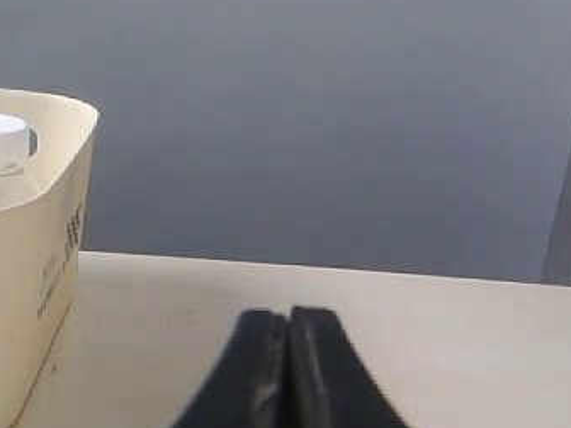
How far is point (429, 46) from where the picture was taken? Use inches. 38.5 in.
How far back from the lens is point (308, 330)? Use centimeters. 11.0 cm.
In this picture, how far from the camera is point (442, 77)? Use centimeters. 99.3 cm.
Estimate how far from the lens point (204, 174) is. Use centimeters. 101.3 cm.
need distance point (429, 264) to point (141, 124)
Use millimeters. 408 mm.
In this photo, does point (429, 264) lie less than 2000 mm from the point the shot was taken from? Yes.
